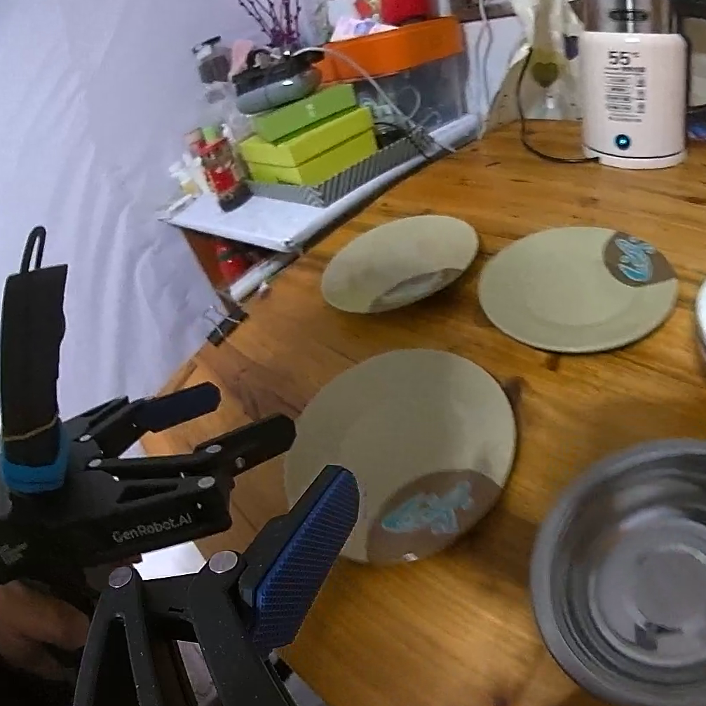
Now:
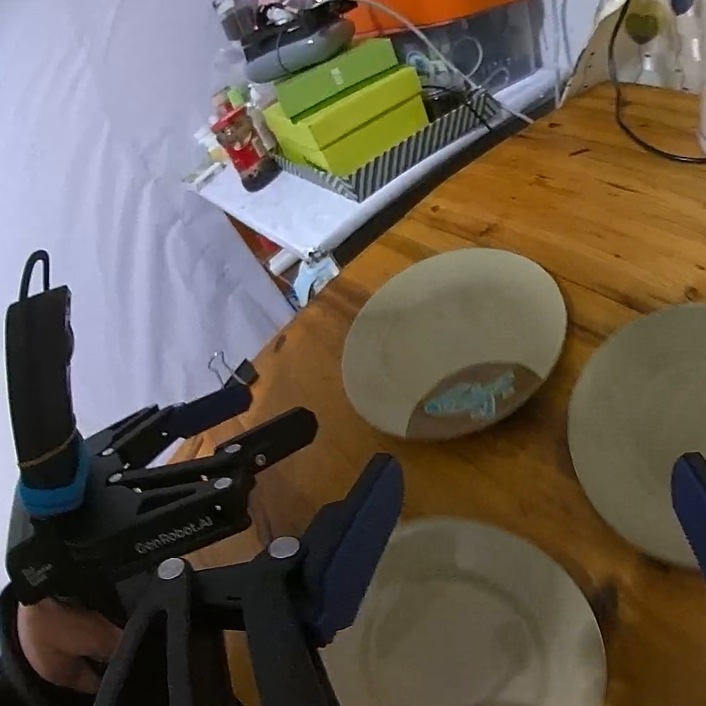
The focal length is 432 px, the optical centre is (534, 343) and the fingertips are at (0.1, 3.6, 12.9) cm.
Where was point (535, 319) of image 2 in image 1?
[457, 245]
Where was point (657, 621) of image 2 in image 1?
[553, 401]
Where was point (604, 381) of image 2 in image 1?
[503, 269]
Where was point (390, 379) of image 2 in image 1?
[355, 290]
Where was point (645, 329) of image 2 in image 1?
[531, 241]
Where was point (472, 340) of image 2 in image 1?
[413, 264]
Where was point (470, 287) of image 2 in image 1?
[412, 237]
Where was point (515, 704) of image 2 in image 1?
[448, 470]
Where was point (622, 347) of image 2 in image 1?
[515, 251]
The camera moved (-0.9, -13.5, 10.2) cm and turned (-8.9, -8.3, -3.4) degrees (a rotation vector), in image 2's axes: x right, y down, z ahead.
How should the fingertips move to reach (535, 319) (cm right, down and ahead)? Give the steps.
In image 1: (457, 245)
Lens distortion: small
Without the rotation = (457, 245) rotated by (8.9, 8.3, 3.4) degrees = (526, 170)
Parallax in y = 170 - 319 = -149 px
Pixels from centre = 170 - 343 = -173 px
Depth = (focal length × move down - pixels from centre × move ahead) / parallax = (432 × (-13.5) - (-173) × 10.2) / (-149) = (-5832 - (-1764.6)) / (-149) = -4067.4 / (-149) = 27.3 cm
Right of the camera = (x - centre x) × depth / focal length = (535 - 534) × 27.3 / 432 = 0.1 cm
Down from the camera = (y - centre y) × depth / focal length = (319 - 343) × 27.3 / 432 = -1.5 cm
From the fingertips = (right, down, depth) - fingertips = (0.1, -1.5, 27.3) - (0.1, 3.6, 12.9) = (0.0, -5.1, 14.4) cm
Would the fingertips close on that exact spot? no
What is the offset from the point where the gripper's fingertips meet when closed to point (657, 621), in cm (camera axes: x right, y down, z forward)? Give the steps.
In image 1: (553, 401)
Lens distortion: too large to triangulate
Estimated depth ≈ 16.8 cm
Right of the camera ≈ 5.9 cm
Down from the camera ≈ 13.2 cm
From the fingertips = (right, down, depth) - fingertips = (5.9, 13.2, 16.8) - (0.1, 3.6, 12.9) = (5.8, 9.6, 3.9) cm
Would the fingertips close on that exact spot? no
